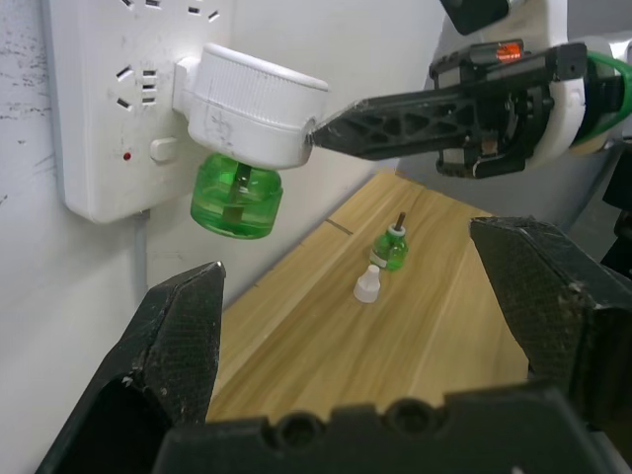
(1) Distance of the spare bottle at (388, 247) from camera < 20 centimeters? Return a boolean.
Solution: false
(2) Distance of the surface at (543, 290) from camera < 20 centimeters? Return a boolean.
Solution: true
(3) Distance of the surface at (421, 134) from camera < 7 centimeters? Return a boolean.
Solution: false
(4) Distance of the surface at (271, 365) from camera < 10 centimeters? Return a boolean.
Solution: false
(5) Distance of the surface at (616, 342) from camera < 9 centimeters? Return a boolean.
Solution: true
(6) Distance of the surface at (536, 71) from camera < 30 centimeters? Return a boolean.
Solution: true
